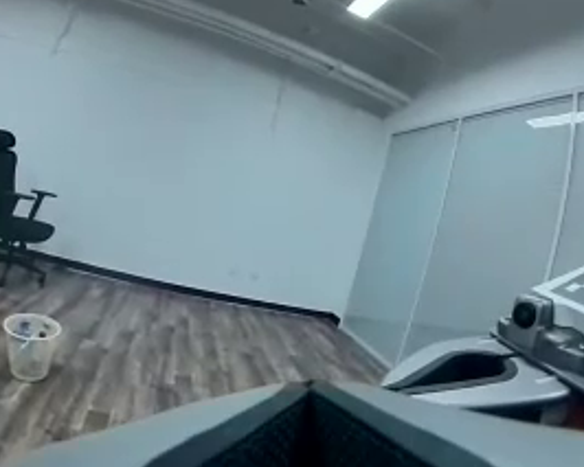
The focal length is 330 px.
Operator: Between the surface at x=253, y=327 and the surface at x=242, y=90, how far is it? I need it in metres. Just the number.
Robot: 2.478
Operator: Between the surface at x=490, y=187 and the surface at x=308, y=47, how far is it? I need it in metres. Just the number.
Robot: 2.133
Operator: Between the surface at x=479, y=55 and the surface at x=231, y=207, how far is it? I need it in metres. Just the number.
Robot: 2.878
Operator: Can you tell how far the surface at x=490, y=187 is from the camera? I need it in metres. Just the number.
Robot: 2.259
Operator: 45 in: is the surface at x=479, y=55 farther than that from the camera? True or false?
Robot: true
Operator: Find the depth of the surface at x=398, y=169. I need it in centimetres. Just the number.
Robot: 348.4
